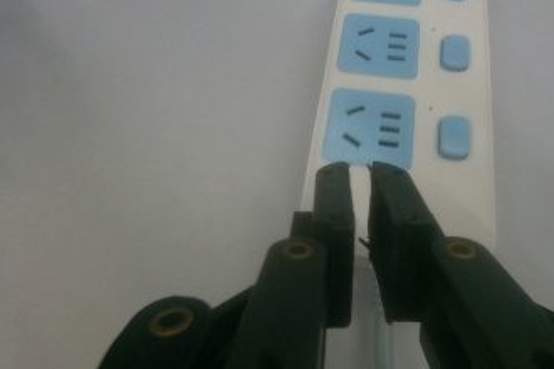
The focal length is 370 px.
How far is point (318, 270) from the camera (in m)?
0.063
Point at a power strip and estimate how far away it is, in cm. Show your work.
Position in the image: (405, 96)
Opposite edges: (319, 108), (491, 108)
Size in the image = 491 - 319 = 172 px
Real size ~ 7.1 cm
Depth = focal length * real size / size in the image = 370 * 7.1 / 172 = 15.3 cm
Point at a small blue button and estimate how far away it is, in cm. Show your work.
Position in the image: (454, 124)
Opposite edges: (439, 138), (469, 138)
Size in the image = 469 - 439 = 30 px
Real size ~ 1.2 cm
Depth = focal length * real size / size in the image = 370 * 1.2 / 30 = 14.8 cm
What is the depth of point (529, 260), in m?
0.154
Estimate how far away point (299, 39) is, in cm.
20.2
